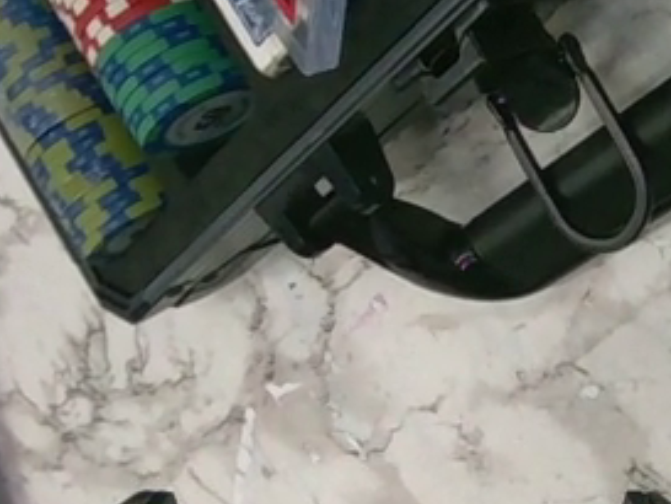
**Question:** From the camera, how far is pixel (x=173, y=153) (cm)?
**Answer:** 29.7 centimeters

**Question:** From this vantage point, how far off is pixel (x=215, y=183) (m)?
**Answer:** 0.293 meters

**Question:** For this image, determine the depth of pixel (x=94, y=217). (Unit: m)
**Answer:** 0.311 meters

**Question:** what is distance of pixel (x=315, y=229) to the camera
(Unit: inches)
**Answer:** 11.1 inches

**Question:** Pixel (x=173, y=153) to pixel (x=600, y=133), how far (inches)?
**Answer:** 4.6 inches

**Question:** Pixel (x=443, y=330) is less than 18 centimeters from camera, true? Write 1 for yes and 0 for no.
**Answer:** 0

